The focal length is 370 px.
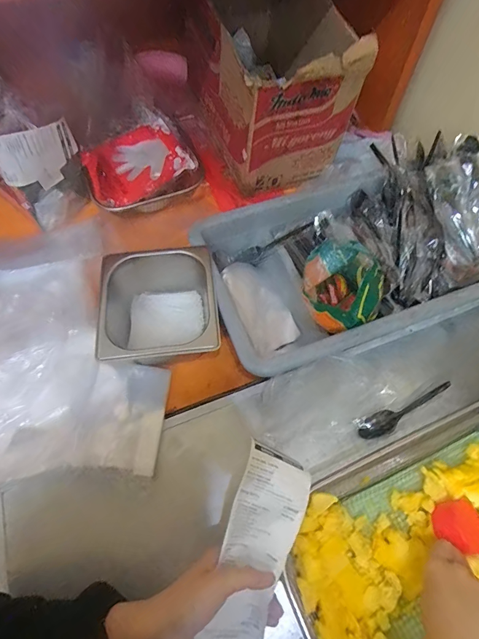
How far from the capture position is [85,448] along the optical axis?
1.505 ft

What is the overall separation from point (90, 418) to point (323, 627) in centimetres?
34.8

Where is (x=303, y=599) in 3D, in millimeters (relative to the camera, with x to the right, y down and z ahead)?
(63, 275, 361)

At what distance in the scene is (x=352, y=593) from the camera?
39.3 centimetres

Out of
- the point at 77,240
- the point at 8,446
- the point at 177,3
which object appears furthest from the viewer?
the point at 177,3

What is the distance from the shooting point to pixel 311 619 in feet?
1.163

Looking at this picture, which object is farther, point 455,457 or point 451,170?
point 451,170

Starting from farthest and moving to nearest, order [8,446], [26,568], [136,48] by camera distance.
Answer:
[136,48]
[8,446]
[26,568]

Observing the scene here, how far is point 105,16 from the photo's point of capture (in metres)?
0.646

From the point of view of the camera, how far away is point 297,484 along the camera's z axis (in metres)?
0.383

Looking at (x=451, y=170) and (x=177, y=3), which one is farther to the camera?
(x=177, y=3)

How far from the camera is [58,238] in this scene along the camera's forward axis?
639 millimetres

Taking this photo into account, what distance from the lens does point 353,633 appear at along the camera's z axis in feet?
1.207

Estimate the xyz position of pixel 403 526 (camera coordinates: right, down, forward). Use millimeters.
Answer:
(197, 248, 440)

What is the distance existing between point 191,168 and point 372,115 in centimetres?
41.1

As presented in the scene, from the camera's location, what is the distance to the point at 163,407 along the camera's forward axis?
0.516m

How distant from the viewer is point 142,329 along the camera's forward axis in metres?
0.568

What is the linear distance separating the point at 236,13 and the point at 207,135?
282mm

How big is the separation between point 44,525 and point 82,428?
11.3 centimetres

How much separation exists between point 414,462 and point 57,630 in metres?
0.412

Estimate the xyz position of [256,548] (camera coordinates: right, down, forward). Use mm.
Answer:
(17, 228, 365)

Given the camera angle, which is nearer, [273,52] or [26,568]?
[26,568]
